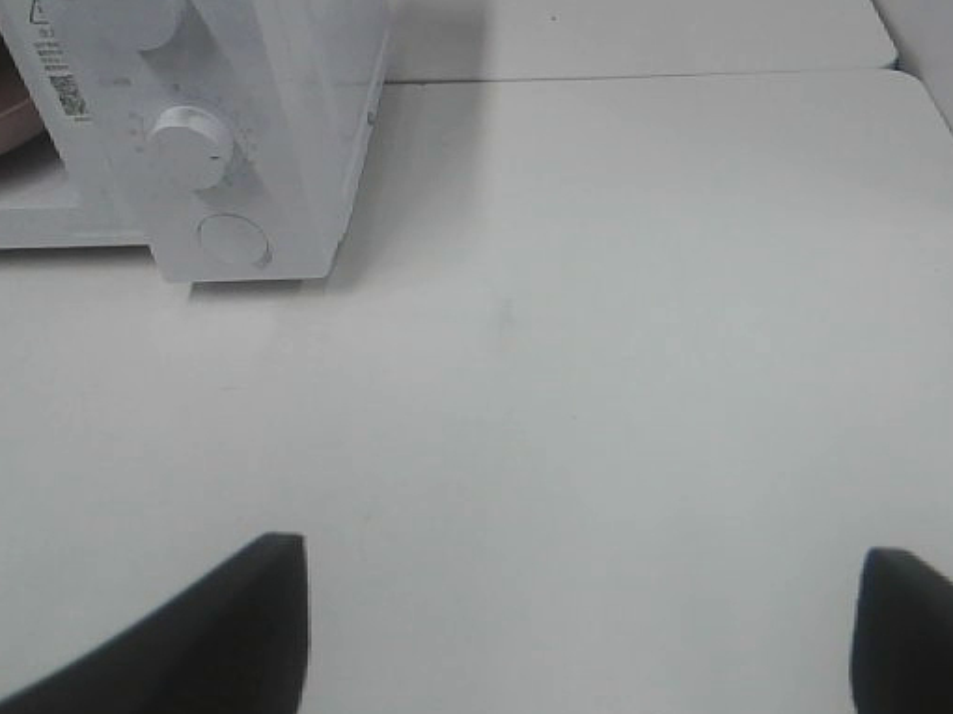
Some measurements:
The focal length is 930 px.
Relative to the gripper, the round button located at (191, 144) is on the left.
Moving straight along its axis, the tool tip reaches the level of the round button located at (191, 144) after 35.4 cm.
